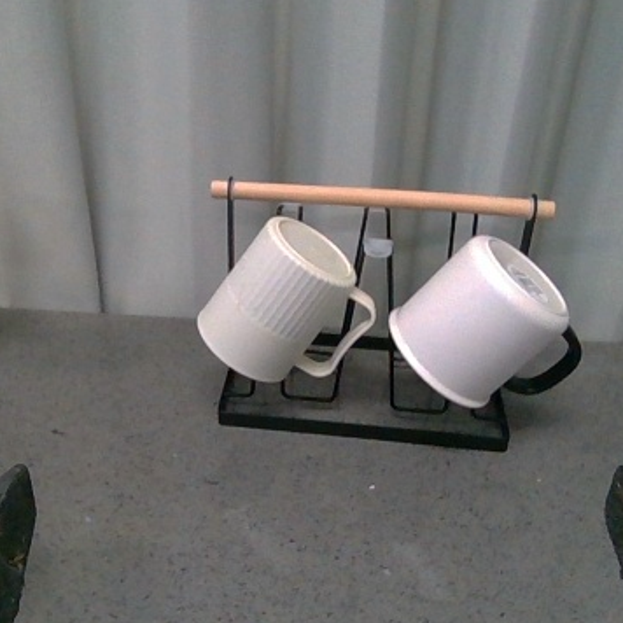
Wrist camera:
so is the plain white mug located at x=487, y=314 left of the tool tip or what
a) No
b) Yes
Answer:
a)
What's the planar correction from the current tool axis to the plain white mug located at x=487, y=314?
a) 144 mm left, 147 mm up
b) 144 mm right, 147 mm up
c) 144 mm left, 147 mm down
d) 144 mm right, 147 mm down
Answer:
d)
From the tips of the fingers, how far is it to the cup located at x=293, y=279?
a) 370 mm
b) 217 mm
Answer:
a)
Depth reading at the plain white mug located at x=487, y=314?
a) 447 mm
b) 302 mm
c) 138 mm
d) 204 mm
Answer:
a)
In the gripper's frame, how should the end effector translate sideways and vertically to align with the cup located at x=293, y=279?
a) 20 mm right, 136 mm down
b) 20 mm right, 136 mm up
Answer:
a)
